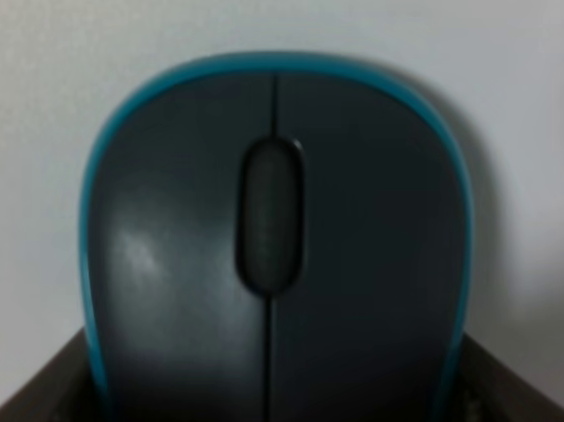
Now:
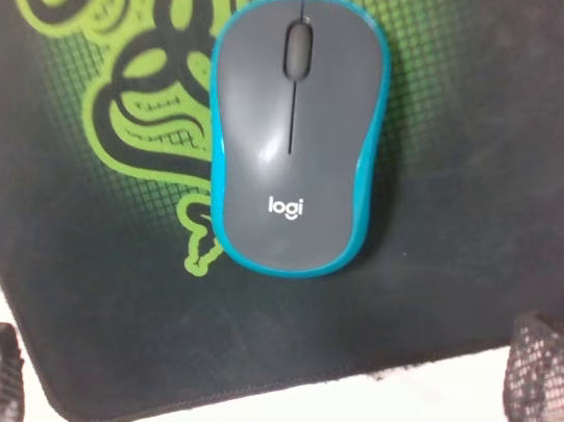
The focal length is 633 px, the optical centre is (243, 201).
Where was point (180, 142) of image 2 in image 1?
out of view
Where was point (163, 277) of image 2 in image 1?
out of view
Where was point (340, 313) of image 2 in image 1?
out of view
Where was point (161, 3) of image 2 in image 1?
out of view
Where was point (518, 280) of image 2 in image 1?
out of view
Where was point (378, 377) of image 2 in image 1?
out of view
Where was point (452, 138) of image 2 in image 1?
out of view
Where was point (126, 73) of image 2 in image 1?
out of view
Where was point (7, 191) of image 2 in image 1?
out of view
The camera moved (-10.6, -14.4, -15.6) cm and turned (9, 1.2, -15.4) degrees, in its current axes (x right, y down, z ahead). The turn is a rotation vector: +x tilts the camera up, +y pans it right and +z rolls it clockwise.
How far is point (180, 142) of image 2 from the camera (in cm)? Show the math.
In image 1: out of view, so can't triangulate
Estimated depth ≈ 23.8 cm
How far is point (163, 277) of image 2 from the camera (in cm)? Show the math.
In image 1: out of view, so can't triangulate
Estimated depth ≈ 25.4 cm
